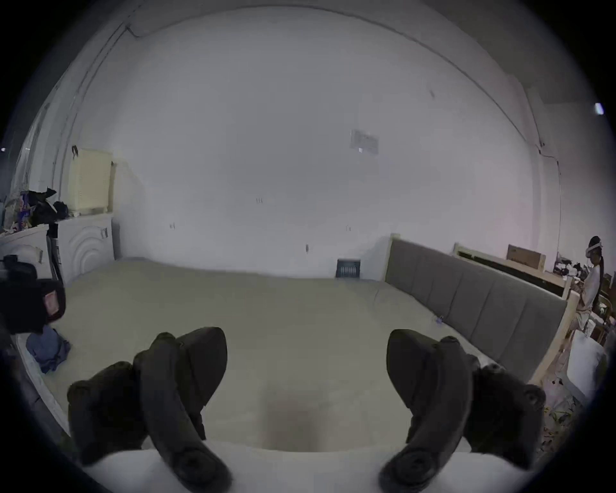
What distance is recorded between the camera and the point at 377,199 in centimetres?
120.5

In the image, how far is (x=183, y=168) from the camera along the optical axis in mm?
999

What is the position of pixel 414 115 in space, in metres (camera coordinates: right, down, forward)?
(0.901, -1.112, 1.097)

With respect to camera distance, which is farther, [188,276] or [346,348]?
[188,276]

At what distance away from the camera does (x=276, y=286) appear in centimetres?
100.2

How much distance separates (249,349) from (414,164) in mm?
1558

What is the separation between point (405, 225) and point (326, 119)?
3.166ft

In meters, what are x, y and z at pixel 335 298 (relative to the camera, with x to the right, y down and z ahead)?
(0.143, 0.264, 0.909)

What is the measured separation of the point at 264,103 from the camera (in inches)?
38.82

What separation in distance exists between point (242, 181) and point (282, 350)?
1001 millimetres

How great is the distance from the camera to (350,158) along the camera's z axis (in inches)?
44.84

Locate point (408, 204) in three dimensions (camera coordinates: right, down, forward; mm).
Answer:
(769, -323, 1233)

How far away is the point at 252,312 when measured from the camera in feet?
2.293

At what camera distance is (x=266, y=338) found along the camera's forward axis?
21.76 inches

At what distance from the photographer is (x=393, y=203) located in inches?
48.01

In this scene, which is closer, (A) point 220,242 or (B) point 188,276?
(B) point 188,276

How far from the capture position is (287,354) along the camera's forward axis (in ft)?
1.607

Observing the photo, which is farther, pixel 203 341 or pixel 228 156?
pixel 228 156

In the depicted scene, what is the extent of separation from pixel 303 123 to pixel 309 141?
0.453 feet

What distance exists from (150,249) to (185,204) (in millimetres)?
474

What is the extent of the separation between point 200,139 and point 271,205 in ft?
2.361

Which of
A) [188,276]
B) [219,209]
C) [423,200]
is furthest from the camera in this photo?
[423,200]

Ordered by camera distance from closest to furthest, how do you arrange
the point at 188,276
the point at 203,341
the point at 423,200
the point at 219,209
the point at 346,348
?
the point at 203,341
the point at 346,348
the point at 188,276
the point at 219,209
the point at 423,200
